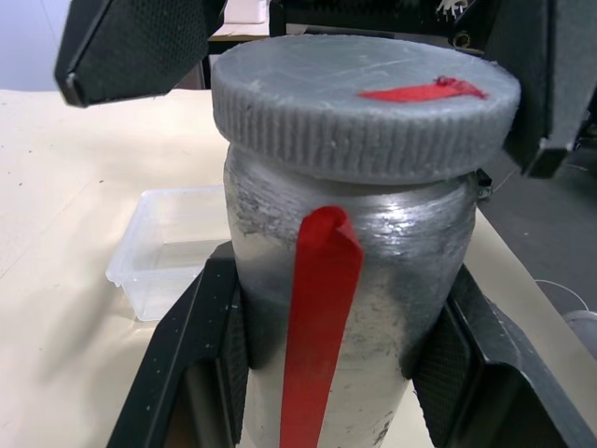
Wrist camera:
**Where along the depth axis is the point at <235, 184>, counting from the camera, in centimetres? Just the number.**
6.1

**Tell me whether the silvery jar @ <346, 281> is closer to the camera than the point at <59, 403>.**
Yes

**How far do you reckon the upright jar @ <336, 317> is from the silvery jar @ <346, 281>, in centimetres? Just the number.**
0.7

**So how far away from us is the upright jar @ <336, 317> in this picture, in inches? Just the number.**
2.3

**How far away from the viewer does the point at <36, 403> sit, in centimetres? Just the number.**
19.4

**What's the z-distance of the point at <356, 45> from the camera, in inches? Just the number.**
2.9

